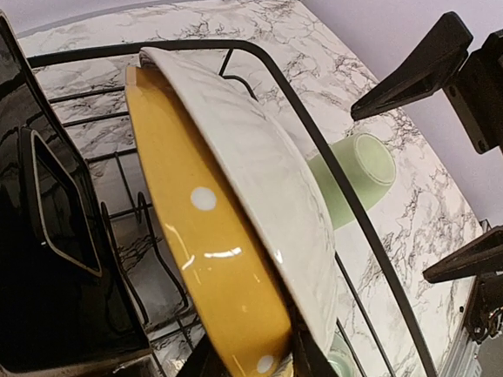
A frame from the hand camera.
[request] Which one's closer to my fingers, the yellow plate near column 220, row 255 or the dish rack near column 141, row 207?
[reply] yellow plate
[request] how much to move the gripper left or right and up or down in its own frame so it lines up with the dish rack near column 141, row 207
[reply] left: 0.103 m / down: 0.029 m
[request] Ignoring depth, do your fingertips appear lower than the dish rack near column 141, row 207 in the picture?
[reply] yes
